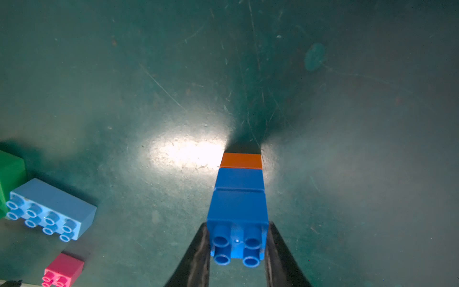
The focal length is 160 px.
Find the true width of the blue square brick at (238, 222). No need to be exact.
3 cm
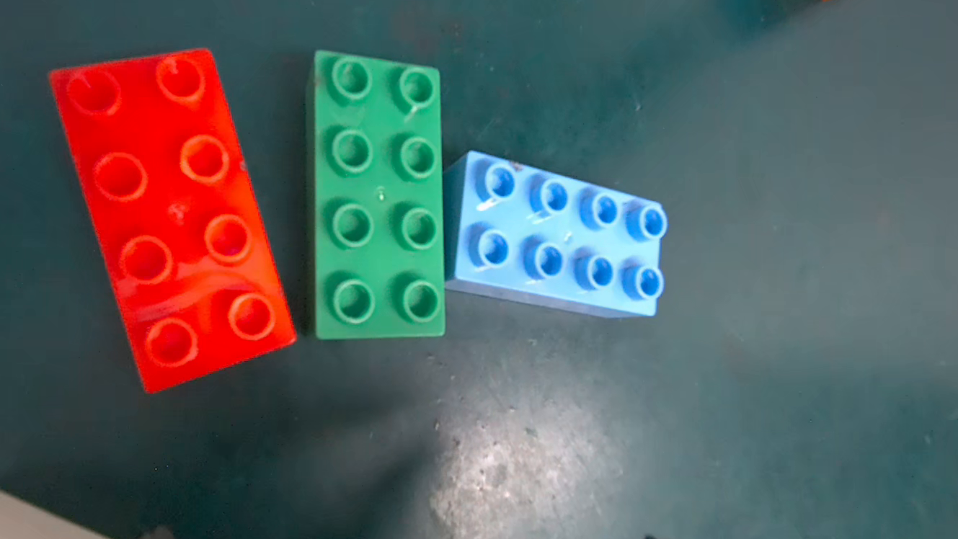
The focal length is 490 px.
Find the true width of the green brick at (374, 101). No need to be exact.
3 cm
